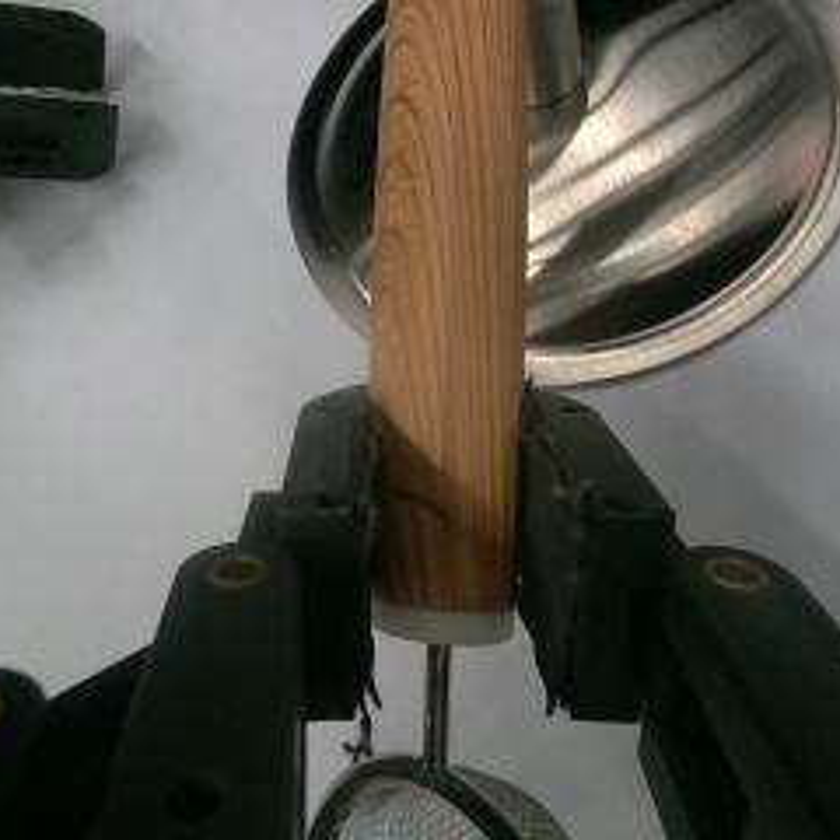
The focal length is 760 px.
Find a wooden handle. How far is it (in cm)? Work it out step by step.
Pixel: (453, 131)
Opposite edges: (374, 319), (524, 322)
Span in the image = √((524 − 374)² + (322 − 319)²) = 150 px
Physical span ≈ 2.0 cm
Depth = focal length × physical span ÷ span in the image = 760 × 2.0 ÷ 150 = 10.1 cm
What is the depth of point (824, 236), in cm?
16.9
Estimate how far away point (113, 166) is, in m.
0.238
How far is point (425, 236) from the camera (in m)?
0.097
